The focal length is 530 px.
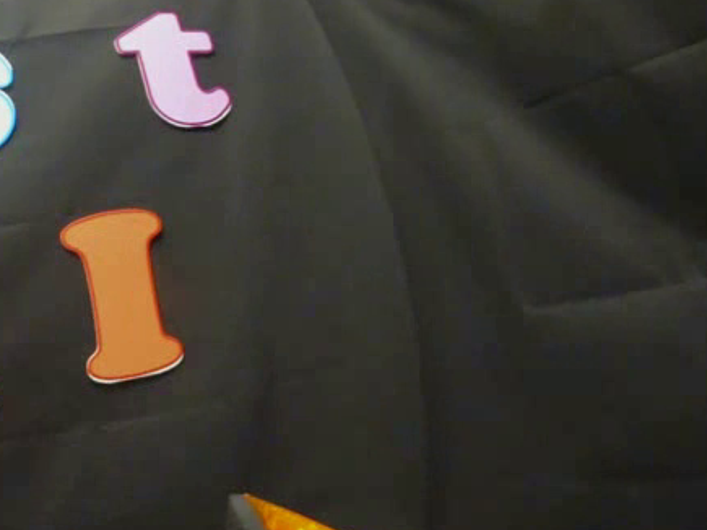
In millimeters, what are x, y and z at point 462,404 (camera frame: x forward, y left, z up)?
(968, -224, -279)

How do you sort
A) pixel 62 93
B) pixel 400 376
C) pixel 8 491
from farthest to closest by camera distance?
pixel 400 376 > pixel 62 93 > pixel 8 491

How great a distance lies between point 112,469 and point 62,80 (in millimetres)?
821

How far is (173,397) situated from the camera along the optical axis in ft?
2.66

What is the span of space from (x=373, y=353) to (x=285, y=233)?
30.1 centimetres

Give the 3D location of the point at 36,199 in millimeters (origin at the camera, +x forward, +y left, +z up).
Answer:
(765, 514, 136)

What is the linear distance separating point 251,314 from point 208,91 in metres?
0.50

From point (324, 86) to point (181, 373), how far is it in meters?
0.74

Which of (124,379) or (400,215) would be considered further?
(400,215)

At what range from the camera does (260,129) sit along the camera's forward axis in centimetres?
100.8

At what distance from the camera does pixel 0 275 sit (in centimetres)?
70.6

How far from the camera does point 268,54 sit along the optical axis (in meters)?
1.07

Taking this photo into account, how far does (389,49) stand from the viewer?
3.492 ft

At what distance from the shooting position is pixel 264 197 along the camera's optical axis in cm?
97.4

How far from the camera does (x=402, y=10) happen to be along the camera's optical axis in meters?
1.04

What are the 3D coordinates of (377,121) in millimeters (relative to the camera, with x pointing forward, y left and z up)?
(1087, -72, 332)

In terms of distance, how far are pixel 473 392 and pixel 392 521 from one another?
33.6 cm

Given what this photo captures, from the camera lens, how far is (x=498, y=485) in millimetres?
900

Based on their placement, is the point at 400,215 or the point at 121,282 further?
the point at 400,215

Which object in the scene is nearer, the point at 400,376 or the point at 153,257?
the point at 153,257

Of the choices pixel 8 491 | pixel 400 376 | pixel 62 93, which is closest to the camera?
pixel 8 491

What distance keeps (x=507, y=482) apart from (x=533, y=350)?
27.0cm

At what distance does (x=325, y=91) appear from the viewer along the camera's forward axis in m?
1.10
